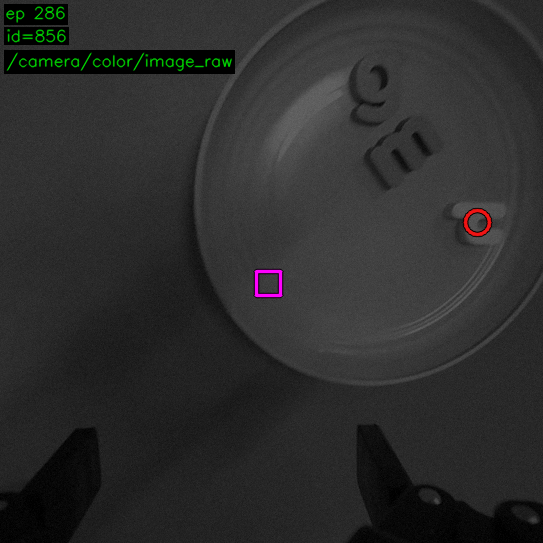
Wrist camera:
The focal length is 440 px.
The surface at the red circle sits 17.7 centimetres from the gripper's fingertips.
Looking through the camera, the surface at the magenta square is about 23.0 centimetres away.
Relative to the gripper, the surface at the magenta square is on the right.
